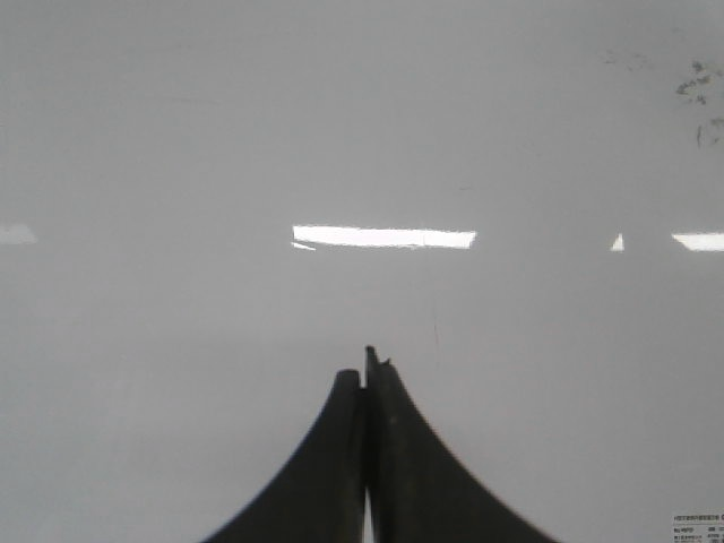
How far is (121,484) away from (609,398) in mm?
312

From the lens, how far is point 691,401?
0.36 meters

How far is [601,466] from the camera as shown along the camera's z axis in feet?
1.18

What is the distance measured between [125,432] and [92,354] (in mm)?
53

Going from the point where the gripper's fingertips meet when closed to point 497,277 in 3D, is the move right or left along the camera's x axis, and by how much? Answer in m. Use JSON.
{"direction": "right", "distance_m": 0.087}

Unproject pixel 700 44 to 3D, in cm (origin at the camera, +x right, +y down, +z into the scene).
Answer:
(22.9, -14.3, 37.6)

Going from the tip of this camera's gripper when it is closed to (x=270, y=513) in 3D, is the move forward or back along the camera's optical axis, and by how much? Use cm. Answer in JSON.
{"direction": "back", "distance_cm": 5.0}

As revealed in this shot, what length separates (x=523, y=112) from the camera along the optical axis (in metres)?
0.37

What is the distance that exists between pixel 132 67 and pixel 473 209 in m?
0.24

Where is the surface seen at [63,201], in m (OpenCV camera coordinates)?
(-0.184, -0.035, 0.351)

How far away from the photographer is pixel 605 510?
0.36m

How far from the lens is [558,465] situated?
358 millimetres

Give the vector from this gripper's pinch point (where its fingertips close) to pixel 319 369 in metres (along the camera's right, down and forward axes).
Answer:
(-0.028, 0.039, 0.238)

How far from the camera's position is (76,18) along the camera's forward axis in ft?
1.18

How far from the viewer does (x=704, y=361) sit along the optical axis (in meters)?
0.36

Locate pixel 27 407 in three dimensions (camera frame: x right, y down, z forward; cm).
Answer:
(-20.4, 9.2, 34.7)

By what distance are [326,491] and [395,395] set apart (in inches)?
1.20

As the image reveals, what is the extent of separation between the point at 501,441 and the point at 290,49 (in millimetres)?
287

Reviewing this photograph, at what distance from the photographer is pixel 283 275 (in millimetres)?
355

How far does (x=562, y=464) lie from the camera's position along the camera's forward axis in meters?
0.36

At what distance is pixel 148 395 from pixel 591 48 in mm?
363

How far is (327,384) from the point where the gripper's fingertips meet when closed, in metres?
0.24
